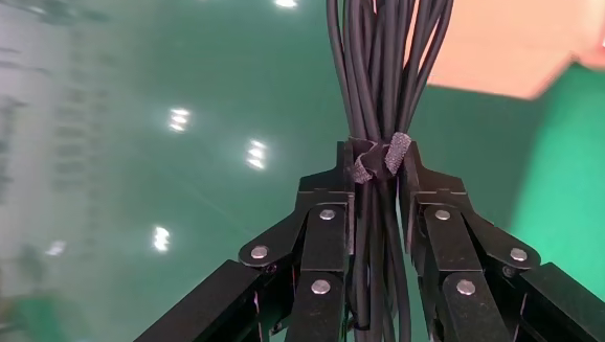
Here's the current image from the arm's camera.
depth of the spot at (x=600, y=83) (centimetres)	38.2
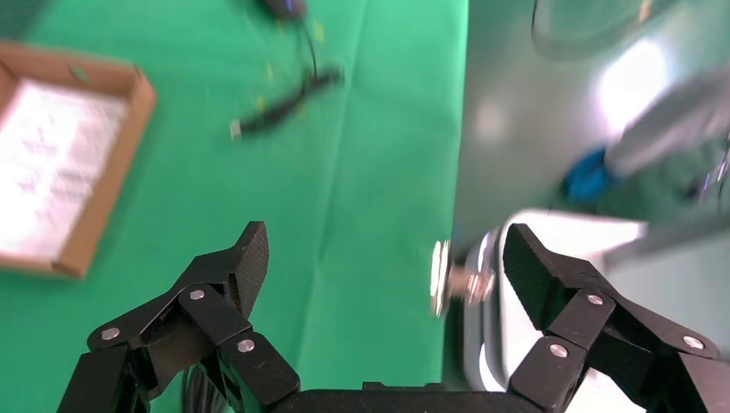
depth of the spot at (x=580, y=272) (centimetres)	12.2
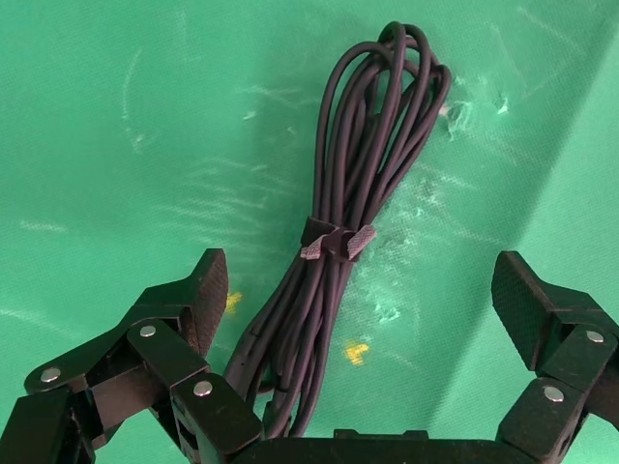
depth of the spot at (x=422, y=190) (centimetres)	20.6
